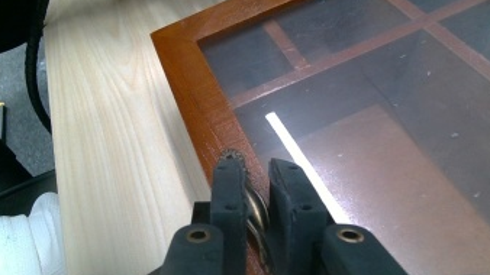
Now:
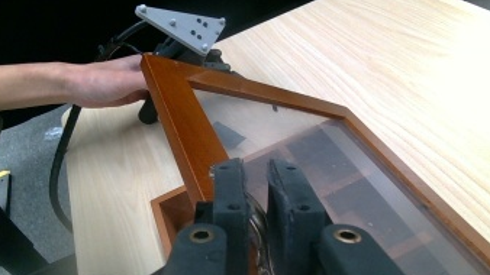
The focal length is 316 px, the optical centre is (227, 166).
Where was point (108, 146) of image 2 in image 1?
[98, 17]
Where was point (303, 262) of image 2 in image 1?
on the gripper
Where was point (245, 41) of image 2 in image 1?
out of view
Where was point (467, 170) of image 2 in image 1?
out of view
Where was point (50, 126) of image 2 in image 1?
hidden
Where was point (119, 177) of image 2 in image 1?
[112, 50]
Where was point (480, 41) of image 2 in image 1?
out of view
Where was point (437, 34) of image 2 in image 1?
out of view
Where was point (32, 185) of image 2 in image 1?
[28, 118]
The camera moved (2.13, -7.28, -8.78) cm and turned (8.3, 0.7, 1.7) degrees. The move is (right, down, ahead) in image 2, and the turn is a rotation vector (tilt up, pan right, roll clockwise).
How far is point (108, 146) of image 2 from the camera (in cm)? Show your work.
In image 1: (98, 17)
Lens distortion: small
Corrected for the turn = (98, 17) rotated by (-8.3, -0.7, -1.7) degrees = (97, 73)
Parallax in y = 73 - 146 = -73 px
Pixels from centre = 73 - 166 = -93 px
Depth = (focal length * move down - pixels from centre * move ahead) / parallax = (316 * (-7.28) - (-93) * (-8.78)) / (-73) = (-2300.48 - 816.54) / (-73) = -3117.02 / (-73) = 42.7 cm
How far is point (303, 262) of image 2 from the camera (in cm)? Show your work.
In image 1: it moves with the camera, so can't triangulate
Estimated depth: about 8.0 cm
